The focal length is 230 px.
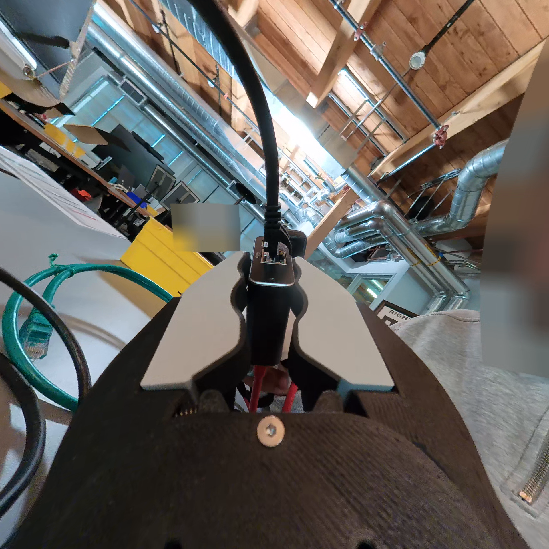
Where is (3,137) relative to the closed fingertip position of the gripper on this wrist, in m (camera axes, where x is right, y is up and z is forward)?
(-1.994, 1.004, 1.554)

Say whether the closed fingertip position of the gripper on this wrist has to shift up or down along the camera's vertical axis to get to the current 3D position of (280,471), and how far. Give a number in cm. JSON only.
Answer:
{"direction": "down", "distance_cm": 4.7}

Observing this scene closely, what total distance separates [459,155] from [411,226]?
940 millimetres

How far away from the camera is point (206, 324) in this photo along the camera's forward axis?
82mm

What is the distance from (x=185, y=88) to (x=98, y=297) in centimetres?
562.9

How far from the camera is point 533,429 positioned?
0.657 feet

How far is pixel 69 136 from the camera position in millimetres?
2197

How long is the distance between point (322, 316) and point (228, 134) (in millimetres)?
5400

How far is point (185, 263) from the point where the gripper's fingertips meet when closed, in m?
0.345

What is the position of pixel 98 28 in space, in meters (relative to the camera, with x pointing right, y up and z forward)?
(-3.588, 5.022, 4.696)

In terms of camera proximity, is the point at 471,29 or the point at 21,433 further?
the point at 471,29

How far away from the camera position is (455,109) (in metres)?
2.097

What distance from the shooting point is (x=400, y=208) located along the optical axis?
3.268 meters

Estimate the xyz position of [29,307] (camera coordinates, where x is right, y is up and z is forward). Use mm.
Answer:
(-186, -25, 175)

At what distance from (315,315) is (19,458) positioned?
0.461 feet

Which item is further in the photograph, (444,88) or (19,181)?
(444,88)

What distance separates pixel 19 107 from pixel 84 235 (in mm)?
2924

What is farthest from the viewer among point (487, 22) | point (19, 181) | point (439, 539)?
point (487, 22)

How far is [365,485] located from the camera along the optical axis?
0.139 feet

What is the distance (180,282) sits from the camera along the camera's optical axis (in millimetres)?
446

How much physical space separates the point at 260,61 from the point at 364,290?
155.94 inches

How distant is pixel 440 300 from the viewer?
3016mm

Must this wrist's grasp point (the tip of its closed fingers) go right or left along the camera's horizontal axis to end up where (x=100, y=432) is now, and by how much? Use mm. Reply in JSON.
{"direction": "left", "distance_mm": 39}

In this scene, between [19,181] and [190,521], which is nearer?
[190,521]

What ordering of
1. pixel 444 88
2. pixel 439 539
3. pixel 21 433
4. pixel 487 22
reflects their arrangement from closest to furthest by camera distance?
pixel 439 539 < pixel 21 433 < pixel 487 22 < pixel 444 88

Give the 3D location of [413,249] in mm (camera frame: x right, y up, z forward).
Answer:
(1663, 299, 2748)

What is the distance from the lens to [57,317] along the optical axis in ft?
0.443
